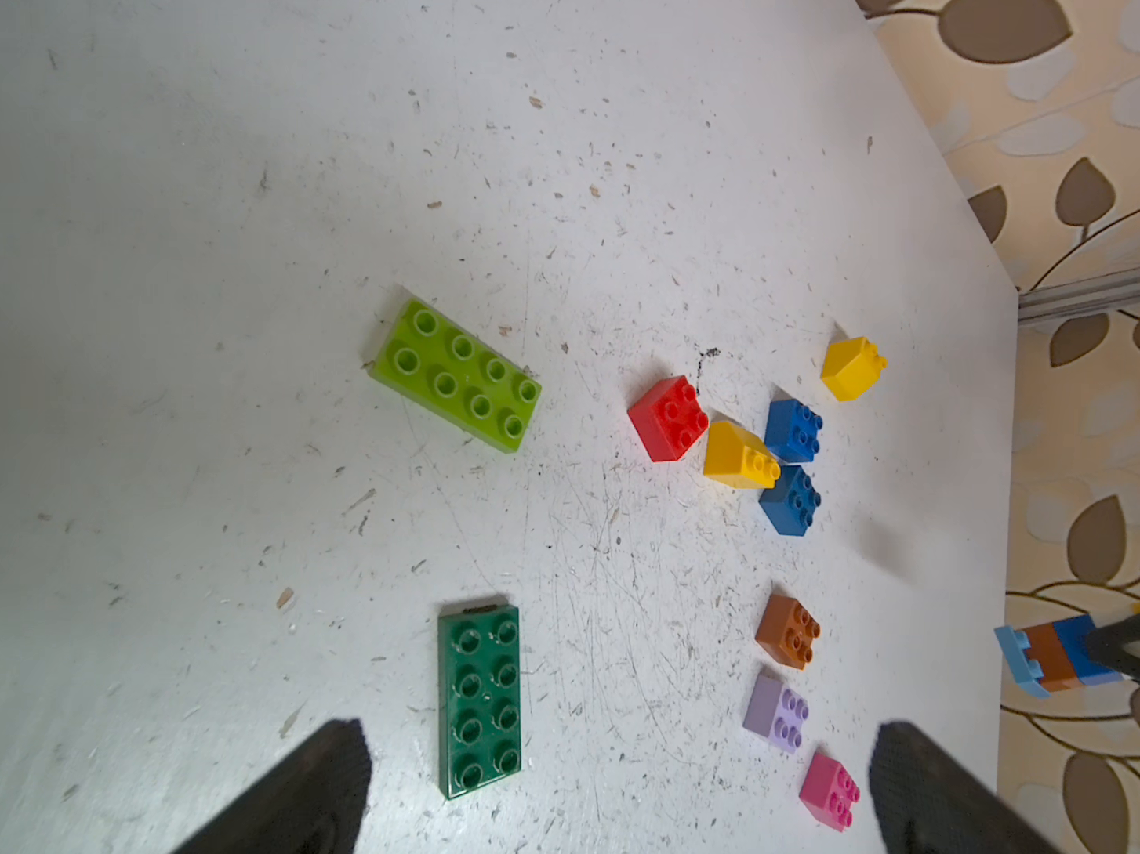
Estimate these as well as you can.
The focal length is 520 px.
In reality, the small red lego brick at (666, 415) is 0.036 metres wide.
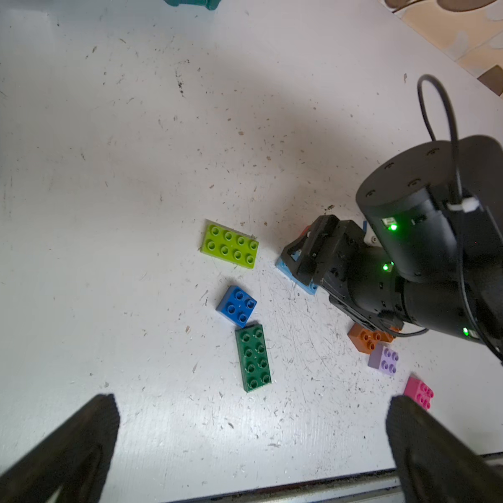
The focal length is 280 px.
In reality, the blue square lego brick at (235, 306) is 0.036 metres wide.
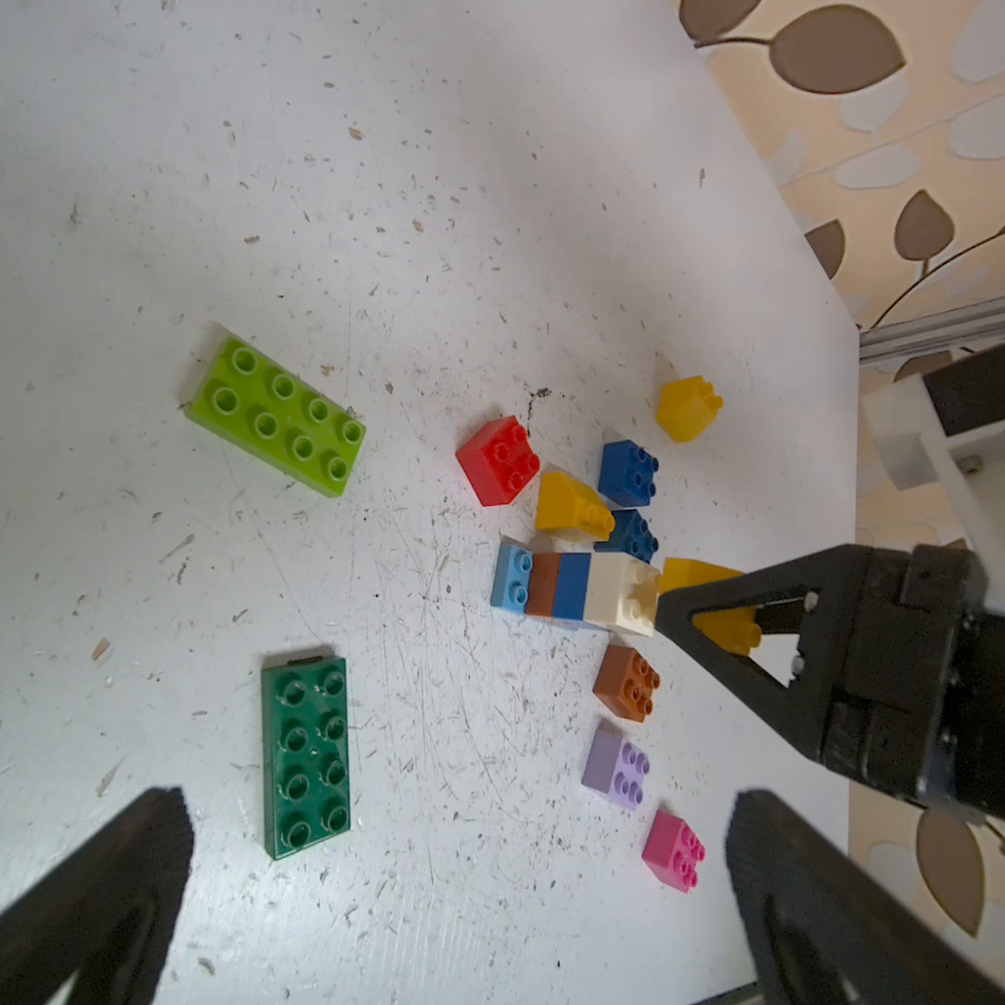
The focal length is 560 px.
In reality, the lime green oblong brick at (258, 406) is 0.033 metres wide.
